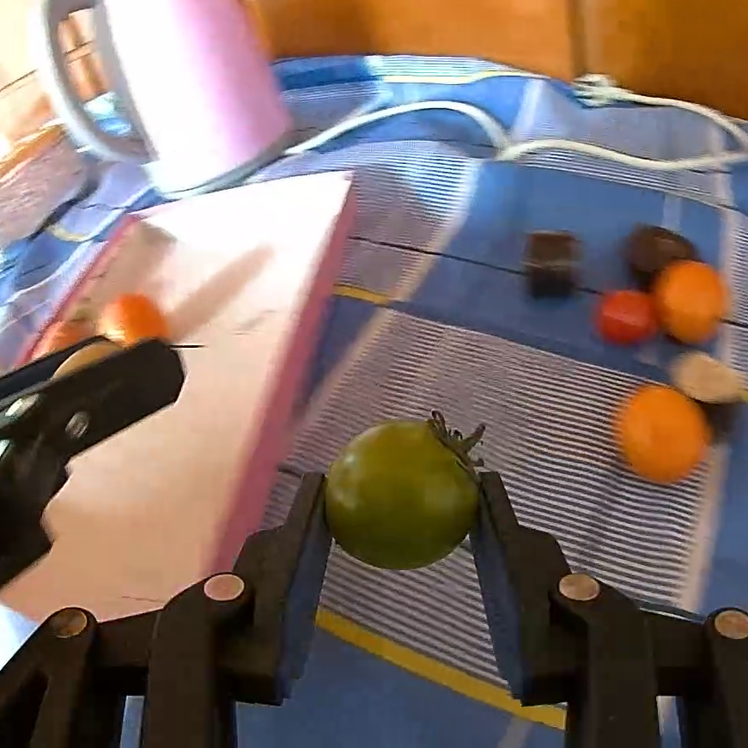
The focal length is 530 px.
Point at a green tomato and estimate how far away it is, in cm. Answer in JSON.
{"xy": [401, 495], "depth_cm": 9.6}
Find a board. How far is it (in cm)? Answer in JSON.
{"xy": [239, 294], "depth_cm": 30.3}
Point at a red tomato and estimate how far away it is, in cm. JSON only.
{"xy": [624, 317], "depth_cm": 22.3}
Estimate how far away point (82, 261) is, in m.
0.404
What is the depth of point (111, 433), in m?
0.104
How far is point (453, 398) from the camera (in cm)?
22.8
